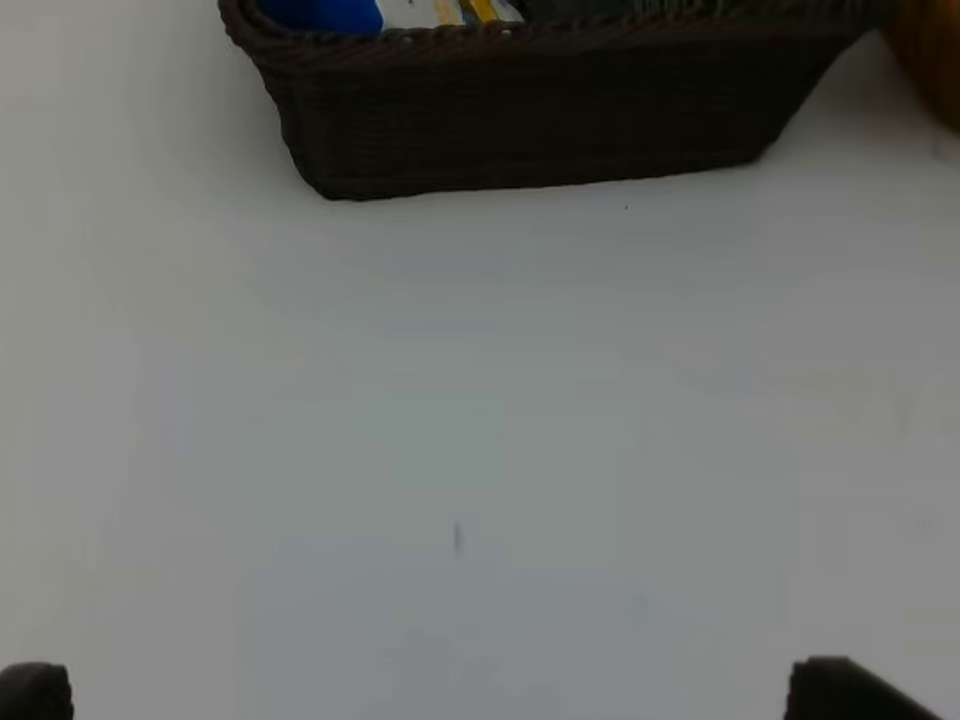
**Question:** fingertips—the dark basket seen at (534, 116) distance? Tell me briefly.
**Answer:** Around 40.1 cm, I'd say.

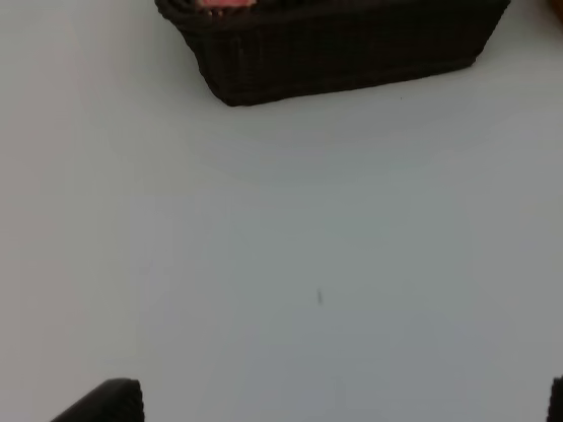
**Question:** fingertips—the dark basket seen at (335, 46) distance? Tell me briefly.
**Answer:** Around 39.5 cm, I'd say.

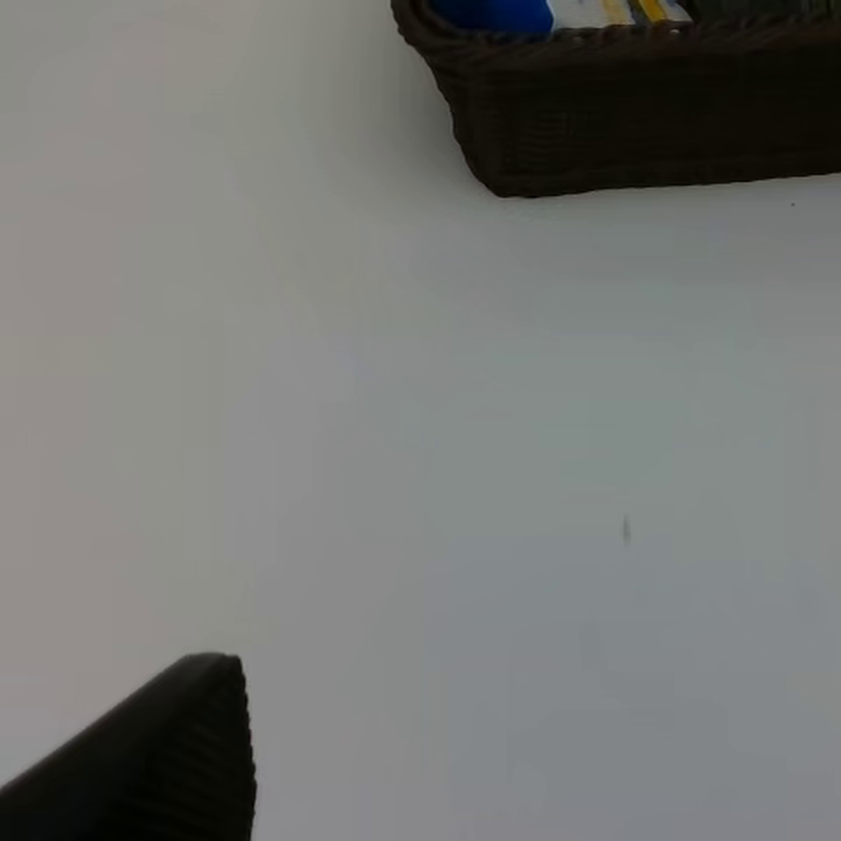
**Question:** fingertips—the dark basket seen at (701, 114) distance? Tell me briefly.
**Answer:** Around 40.2 cm, I'd say.

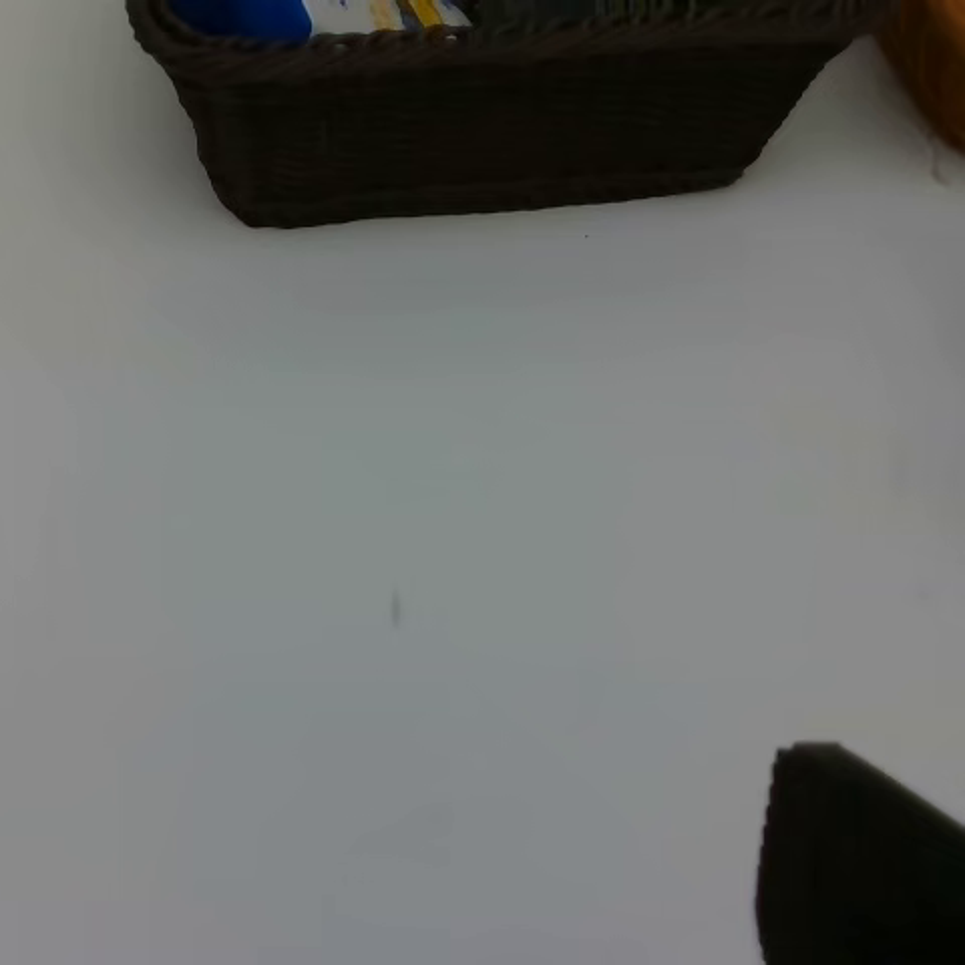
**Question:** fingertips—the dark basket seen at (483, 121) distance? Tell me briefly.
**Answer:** Around 39.8 cm, I'd say.

